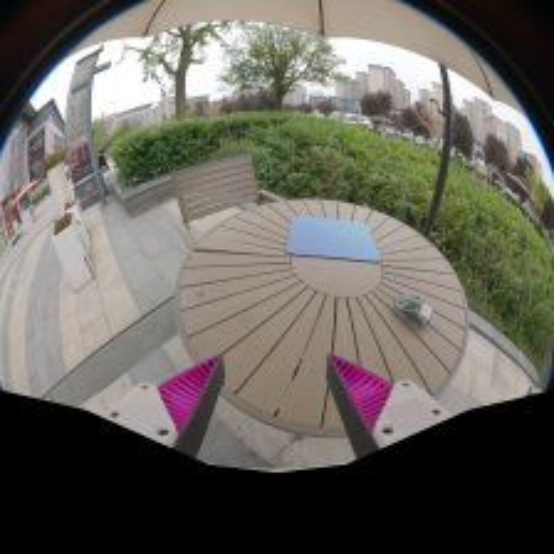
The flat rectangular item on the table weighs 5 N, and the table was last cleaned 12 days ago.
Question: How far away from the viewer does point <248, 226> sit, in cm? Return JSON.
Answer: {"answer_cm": 68.2}

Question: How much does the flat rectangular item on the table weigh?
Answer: The flat rectangular item weighs 5 N.

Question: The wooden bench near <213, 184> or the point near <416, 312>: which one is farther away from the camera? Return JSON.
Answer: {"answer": "wooden bench"}

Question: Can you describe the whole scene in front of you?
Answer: I'm looking at an outdoor seating area, with my two gripper fingers reaching toward a round table that has a flat rectangular item and a small object on it. A bench and a hedge are just beyond the table, and there is a paved walkway on the left. Trees and tall buildings stand in the background, and part of a canopy shows overhead.

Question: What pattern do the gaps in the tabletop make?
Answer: Lines radiating from the centre

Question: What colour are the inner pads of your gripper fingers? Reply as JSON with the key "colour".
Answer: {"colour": "magenta"}

